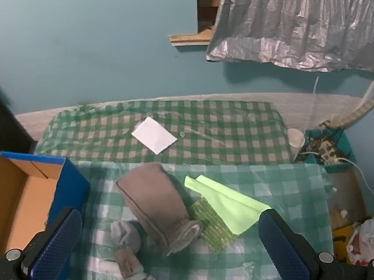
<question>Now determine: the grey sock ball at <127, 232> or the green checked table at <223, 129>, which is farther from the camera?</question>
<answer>the green checked table</answer>
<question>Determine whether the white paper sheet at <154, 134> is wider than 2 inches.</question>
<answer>yes</answer>
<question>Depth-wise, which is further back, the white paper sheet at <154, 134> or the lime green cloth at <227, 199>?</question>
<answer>the white paper sheet</answer>
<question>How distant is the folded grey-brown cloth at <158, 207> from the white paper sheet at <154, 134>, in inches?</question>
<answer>approximately 22.9 inches</answer>
